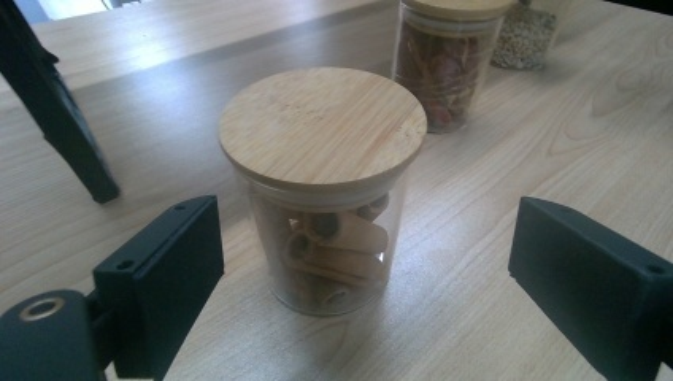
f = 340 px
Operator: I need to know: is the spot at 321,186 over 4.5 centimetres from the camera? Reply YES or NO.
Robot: YES
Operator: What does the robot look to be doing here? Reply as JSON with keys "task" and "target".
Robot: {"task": "probably lining up to grasp a container", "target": "the nearest clear jar with a wooden lid, between the open fingers"}
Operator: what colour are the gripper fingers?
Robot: They're a very dark, near-black colour with a slight green-blue tint.
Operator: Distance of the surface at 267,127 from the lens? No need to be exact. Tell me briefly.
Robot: Somewhere near 11 centimetres.
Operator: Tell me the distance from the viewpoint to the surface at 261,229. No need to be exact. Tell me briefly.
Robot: 13 centimetres.
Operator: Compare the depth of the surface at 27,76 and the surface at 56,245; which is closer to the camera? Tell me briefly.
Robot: Looks like the surface at 27,76.
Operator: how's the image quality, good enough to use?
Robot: It's a bit soft and low-res with some glare on the table, but the main objects are easy to make out.
